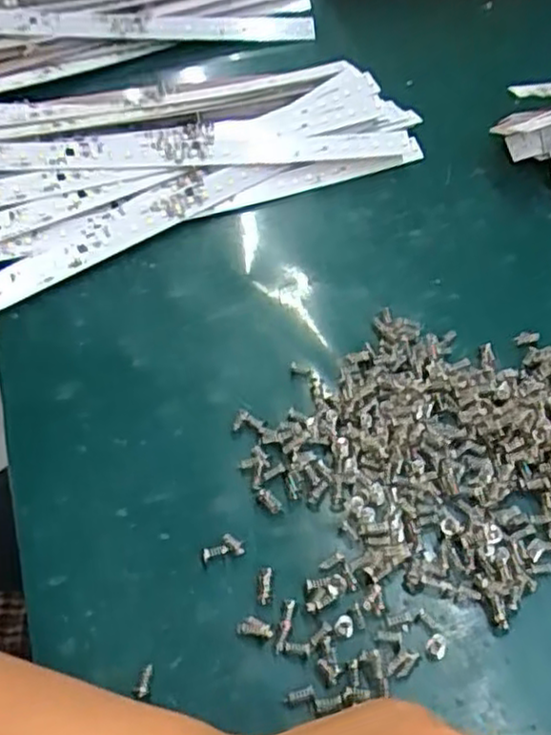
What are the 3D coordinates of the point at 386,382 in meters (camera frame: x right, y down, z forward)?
(0.057, 0.008, 0.353)

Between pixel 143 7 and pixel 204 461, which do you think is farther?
pixel 143 7

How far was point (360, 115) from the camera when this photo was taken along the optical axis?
0.487m

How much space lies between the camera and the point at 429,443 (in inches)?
12.92

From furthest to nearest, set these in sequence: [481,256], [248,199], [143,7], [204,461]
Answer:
[143,7]
[248,199]
[481,256]
[204,461]

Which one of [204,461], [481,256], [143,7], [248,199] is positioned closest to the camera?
[204,461]

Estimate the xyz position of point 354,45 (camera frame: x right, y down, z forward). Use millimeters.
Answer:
(69, -279, 610)

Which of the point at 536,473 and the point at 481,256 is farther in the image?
the point at 481,256

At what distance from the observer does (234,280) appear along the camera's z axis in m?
0.415

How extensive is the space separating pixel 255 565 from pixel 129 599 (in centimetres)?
5.4

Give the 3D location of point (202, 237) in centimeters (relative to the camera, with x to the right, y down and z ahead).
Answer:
(-4.5, -8.1, 44.1)

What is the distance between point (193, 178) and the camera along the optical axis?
0.449 meters

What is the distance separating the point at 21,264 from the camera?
0.405 meters

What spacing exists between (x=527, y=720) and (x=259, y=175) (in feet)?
1.138

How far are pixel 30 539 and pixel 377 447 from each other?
0.161m

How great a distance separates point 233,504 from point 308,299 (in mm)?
136

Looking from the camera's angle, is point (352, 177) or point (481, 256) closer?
point (481, 256)

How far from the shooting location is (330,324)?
394 millimetres

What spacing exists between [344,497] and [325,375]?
0.231 feet

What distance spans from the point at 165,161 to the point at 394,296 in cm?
16.9

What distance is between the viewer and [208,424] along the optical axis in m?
0.351

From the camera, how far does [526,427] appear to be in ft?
1.080

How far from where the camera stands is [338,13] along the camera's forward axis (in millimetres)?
641
